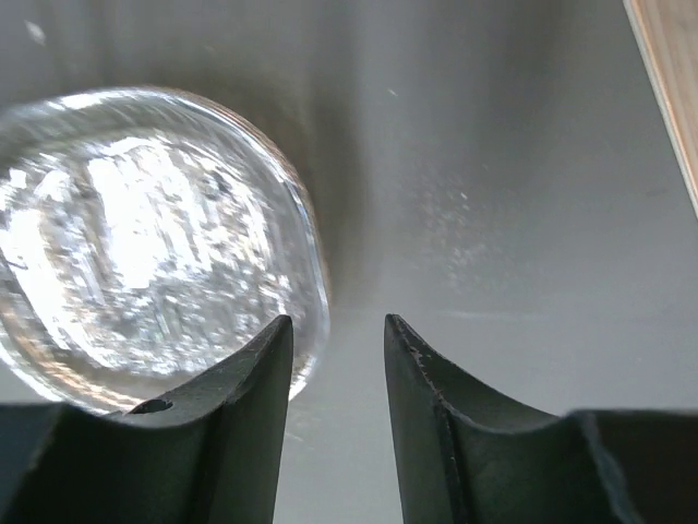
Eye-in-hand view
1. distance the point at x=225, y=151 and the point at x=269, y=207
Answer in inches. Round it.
1 in
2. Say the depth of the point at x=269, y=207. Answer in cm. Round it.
17 cm
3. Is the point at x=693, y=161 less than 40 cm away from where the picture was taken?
yes
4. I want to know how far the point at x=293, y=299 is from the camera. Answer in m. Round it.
0.19 m
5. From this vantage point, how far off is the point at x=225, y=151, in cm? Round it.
16 cm
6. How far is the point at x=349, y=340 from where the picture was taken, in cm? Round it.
22 cm
